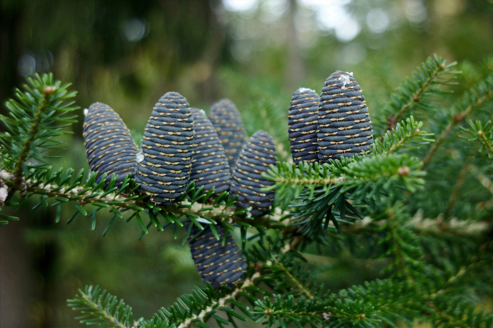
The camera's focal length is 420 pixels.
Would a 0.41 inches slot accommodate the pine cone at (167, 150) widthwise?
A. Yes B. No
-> B
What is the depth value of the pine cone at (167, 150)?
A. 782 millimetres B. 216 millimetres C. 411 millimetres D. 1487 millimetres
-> B
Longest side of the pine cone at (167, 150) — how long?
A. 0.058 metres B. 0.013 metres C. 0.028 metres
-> A
